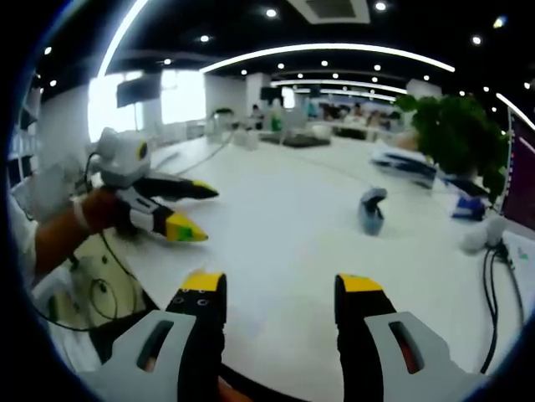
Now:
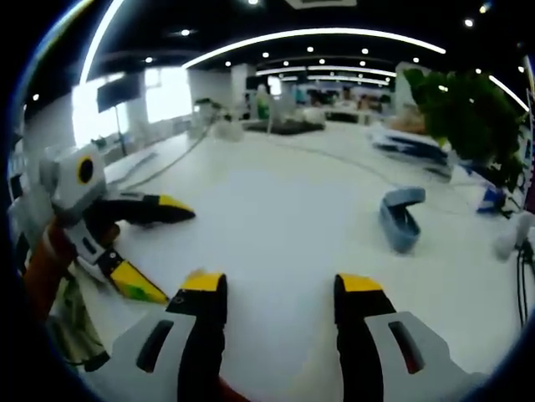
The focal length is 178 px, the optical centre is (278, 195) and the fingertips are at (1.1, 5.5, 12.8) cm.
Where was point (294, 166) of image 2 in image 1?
[300, 174]
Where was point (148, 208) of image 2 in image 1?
[183, 188]
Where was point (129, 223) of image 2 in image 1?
[164, 199]
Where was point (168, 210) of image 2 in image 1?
[200, 191]
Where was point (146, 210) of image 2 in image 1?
[181, 190]
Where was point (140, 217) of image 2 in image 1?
[175, 193]
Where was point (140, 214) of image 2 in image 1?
[176, 192]
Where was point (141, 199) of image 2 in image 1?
[178, 181]
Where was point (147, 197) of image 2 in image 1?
[182, 180]
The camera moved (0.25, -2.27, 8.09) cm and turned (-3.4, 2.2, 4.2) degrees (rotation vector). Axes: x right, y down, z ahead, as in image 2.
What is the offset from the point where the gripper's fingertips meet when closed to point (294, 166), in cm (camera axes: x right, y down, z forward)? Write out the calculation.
In image 1: (300, 174)
Lens distortion: small
With the camera's turn undone = (300, 174) rotated by (3.4, -2.2, -4.2) degrees = (291, 162)
Disparity in y = 162 − 166 = -4 px, too small to triangulate
Depth ≈ 33.4 cm
Right of the camera = (x − centre x) × depth / focal length = (294 − 278) × 33.4 / 178 = 3.0 cm
Down from the camera = (y − centre y) × depth / focal length = (166 − 195) × 33.4 / 178 = -5.4 cm
Offset = (right, down, depth) − fingertips = (3.0, -5.4, 33.4) − (1.1, 5.5, 12.8) = (1.9, -10.9, 20.6) cm
Is that point where the fingertips would close? no
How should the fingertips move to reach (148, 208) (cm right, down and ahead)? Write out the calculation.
In image 1: (183, 188)
Lens distortion: too large to triangulate
Depth ≈ 16.8 cm
Right of the camera ≈ -15.3 cm
Down from the camera ≈ 1.5 cm
Offset = (right, down, depth) − fingertips = (-15.3, 1.5, 16.8) − (1.1, 5.5, 12.8) = (-16.4, -4.0, 4.0) cm
Is that point where the fingertips would close? no
